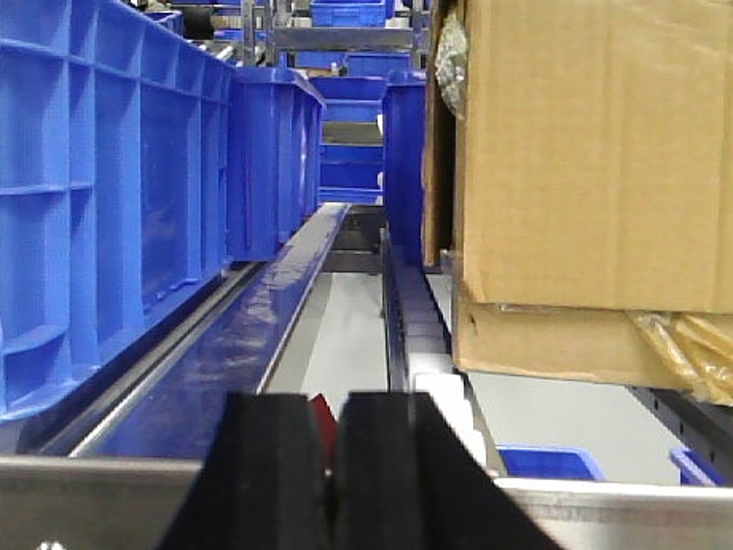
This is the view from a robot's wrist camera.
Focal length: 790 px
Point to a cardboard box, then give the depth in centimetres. (630, 118), 34.6 cm
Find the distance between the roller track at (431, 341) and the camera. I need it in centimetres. 44.6 cm
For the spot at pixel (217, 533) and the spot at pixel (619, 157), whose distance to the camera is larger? the spot at pixel (619, 157)
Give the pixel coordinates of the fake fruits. not found
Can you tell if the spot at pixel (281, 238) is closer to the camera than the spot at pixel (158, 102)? no
